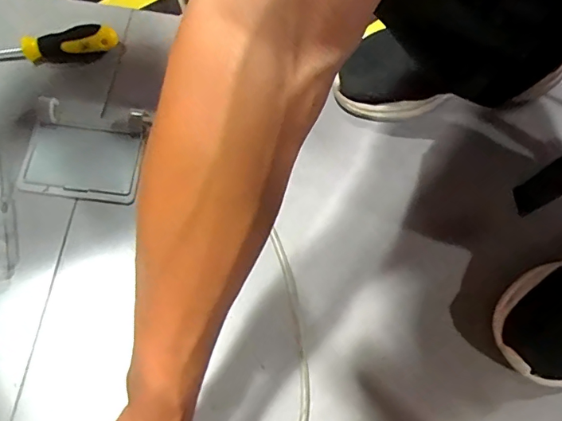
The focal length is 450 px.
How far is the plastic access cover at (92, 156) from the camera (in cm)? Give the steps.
Endpoints: (28, 142), (140, 159)
True size ≈ 11.9 cm
Apparent size = sqrt((140 - 28)^2 + (159 - 142)^2) = 113 px
Depth = focal length * true size / apparent size = 450 * 11.9 / 113 = 47.4 cm
